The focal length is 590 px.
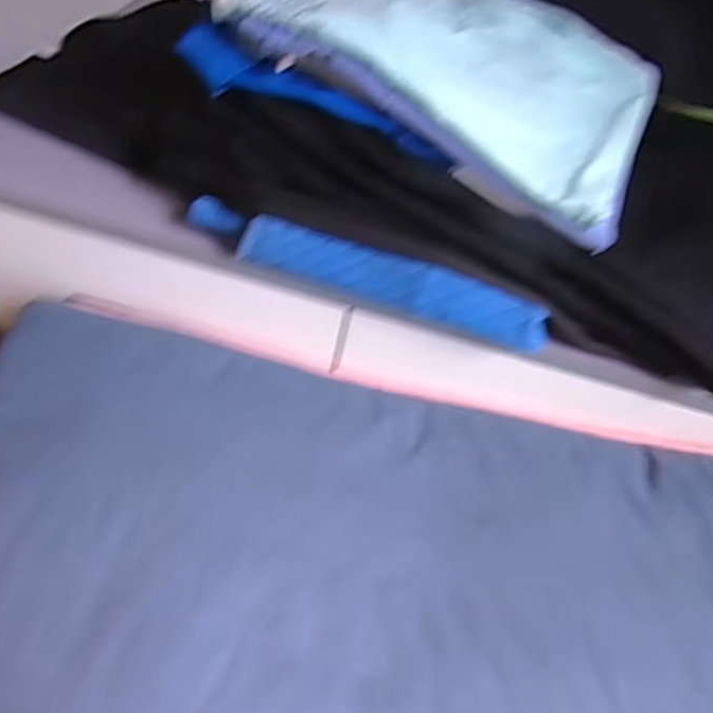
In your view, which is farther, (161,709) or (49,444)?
(49,444)

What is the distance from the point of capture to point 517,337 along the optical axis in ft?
1.45

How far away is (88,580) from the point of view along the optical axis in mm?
389

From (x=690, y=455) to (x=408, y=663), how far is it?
278 mm

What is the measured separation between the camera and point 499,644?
0.40 m

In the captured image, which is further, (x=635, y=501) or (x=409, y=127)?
(x=635, y=501)

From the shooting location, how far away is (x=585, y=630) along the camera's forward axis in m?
0.41

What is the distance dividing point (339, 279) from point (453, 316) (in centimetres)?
9.1

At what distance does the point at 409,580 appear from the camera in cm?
42.5

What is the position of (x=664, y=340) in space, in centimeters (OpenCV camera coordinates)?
(22.1, -1.2, 43.3)

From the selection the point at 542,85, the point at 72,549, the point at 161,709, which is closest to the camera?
the point at 161,709

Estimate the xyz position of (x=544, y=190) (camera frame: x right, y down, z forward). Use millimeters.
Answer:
(129, -115, 410)

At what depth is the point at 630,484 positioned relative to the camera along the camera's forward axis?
0.47m

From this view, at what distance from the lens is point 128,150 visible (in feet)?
1.68

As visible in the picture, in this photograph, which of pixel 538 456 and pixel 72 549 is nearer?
pixel 72 549

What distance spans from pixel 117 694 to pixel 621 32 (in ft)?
2.17

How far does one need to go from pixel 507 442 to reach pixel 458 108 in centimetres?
26.3

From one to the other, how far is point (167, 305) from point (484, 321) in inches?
11.11

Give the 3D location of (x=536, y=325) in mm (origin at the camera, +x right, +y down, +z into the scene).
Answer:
(131, -23, 438)

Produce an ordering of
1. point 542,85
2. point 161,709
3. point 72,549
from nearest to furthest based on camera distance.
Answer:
point 161,709 → point 72,549 → point 542,85

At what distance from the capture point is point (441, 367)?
0.49 meters

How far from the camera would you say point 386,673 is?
385 mm

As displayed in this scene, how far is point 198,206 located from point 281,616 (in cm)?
30.4
